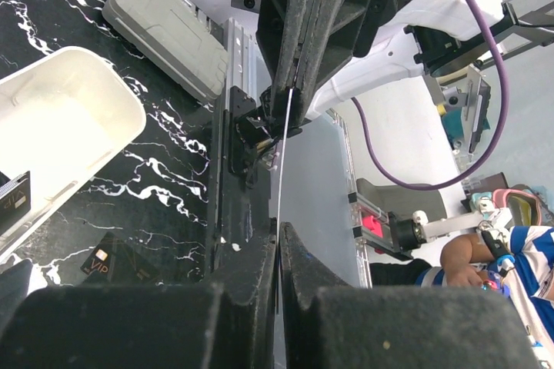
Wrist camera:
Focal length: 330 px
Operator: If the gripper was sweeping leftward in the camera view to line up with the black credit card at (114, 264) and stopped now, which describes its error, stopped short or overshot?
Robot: stopped short
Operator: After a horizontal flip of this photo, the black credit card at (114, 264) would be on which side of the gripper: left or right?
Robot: right
